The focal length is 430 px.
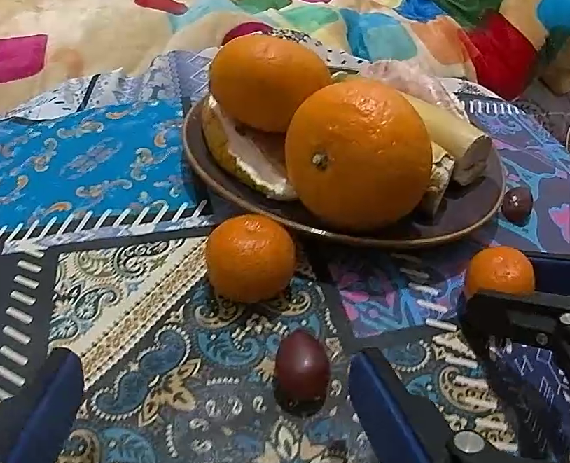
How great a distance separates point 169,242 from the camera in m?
0.201

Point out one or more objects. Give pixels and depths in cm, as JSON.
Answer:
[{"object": "small mandarin", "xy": [500, 270], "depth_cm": 16.8}, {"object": "peeled citrus", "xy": [409, 77], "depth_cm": 28.5}, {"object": "brown plate", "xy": [460, 225], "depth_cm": 20.3}]

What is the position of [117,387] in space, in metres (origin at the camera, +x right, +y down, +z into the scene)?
(-0.061, 0.058, 0.145)

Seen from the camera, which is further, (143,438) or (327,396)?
(327,396)

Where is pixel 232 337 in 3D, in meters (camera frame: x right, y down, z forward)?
(-0.020, 0.042, 0.167)

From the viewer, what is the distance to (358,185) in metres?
0.169

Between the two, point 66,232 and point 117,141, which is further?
point 117,141

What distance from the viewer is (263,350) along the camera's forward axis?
0.538ft

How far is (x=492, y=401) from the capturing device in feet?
0.497

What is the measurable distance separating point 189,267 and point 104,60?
375 millimetres

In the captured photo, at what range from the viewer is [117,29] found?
473 mm

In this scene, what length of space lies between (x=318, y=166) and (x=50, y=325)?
13.1 cm

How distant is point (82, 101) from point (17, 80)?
10.8 cm

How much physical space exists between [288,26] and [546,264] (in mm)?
498

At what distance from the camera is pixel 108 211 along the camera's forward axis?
21.1 centimetres

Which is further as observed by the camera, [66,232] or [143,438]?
[66,232]

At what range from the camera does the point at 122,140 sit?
25.9cm

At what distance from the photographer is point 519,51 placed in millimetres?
581
